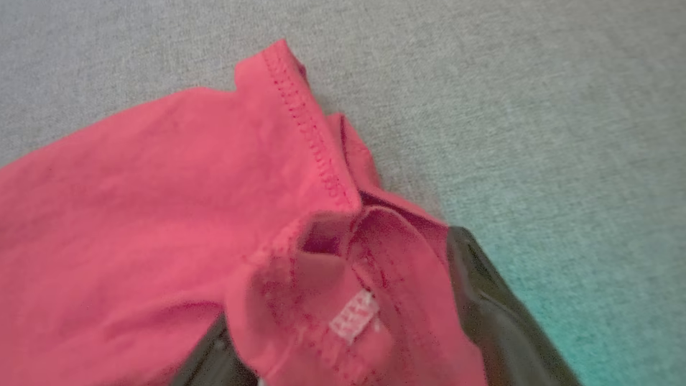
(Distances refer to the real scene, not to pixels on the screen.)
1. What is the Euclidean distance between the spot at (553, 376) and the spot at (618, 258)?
approximately 2.5 inches
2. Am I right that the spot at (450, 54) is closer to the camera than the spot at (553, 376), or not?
no
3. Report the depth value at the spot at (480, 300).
approximately 3.0 inches
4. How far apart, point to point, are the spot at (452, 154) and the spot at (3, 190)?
approximately 6.4 inches
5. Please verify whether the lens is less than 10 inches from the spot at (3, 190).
yes
